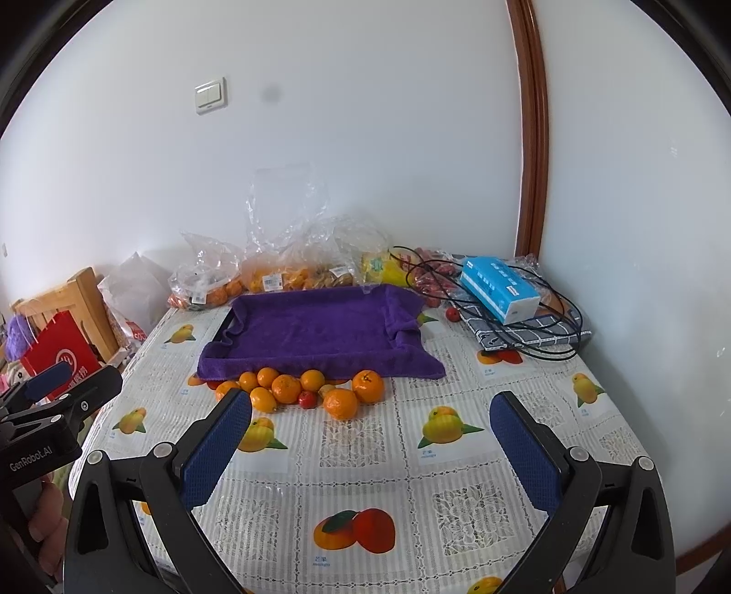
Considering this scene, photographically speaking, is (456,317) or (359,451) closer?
(359,451)

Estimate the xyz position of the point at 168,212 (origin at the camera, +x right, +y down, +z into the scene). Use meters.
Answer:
(-0.571, -0.276, 0.604)

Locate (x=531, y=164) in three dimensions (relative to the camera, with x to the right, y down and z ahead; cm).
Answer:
(40.0, -36.5, 55.0)

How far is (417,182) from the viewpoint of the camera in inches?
24.42

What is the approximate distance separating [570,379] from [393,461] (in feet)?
1.00

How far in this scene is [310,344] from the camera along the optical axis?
0.47m

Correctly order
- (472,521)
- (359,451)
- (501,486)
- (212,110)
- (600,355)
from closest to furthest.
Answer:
(472,521)
(501,486)
(359,451)
(600,355)
(212,110)

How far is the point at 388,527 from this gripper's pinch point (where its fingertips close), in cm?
20.1

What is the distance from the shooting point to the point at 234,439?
91 mm

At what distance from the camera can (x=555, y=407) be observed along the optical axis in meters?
0.31

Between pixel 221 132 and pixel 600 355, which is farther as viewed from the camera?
pixel 221 132

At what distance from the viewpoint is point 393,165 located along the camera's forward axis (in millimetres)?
597

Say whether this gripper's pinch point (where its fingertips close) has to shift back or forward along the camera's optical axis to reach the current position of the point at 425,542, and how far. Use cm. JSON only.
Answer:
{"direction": "forward", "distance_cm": 7.2}

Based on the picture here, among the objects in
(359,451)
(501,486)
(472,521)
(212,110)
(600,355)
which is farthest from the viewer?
(212,110)

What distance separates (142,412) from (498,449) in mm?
532

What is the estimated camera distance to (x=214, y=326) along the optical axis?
52.3 centimetres

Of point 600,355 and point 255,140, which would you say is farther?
point 255,140

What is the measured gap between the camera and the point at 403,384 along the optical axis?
15.27 inches

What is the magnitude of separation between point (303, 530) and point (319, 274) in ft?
1.68

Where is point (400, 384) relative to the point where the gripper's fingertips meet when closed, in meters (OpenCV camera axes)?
(0.041, 0.068, 0.261)

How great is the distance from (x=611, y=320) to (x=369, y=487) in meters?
0.51

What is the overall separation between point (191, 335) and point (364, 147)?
566 mm

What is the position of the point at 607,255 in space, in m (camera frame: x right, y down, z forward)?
(0.457, -0.108, 0.391)

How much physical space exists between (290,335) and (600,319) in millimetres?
612

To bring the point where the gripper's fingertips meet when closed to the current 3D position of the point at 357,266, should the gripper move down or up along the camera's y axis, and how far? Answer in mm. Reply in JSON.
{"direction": "up", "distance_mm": 123}

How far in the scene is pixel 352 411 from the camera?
32.7 centimetres

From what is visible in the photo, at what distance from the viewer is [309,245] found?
544 mm
